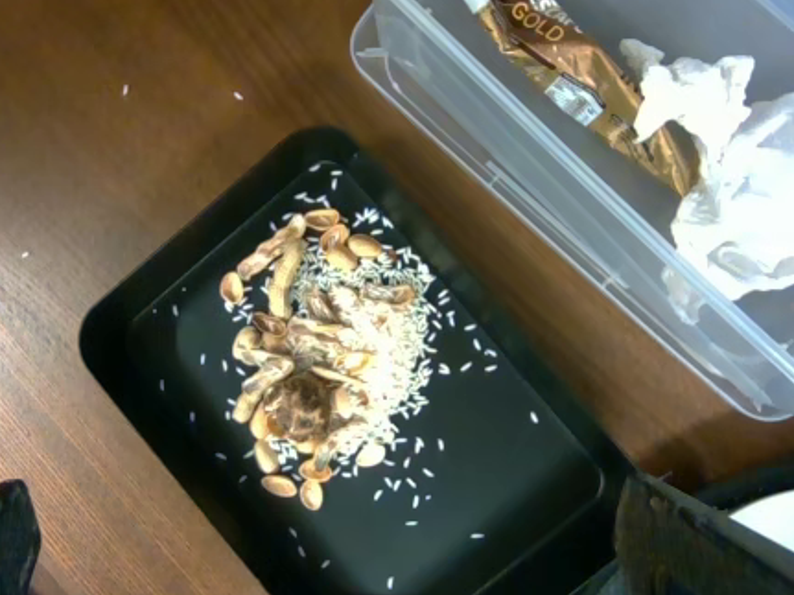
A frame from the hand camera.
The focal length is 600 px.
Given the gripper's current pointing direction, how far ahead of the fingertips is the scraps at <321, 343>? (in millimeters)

Roughly 230 mm.

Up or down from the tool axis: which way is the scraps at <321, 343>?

Down.

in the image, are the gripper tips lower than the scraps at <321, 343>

Yes.

